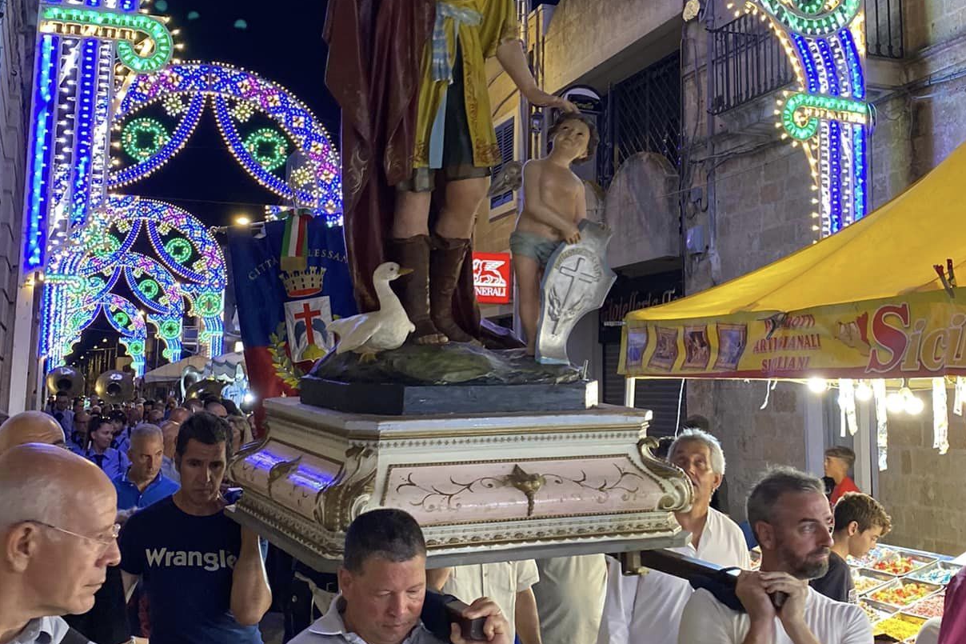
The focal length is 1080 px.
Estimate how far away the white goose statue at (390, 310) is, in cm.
284.2
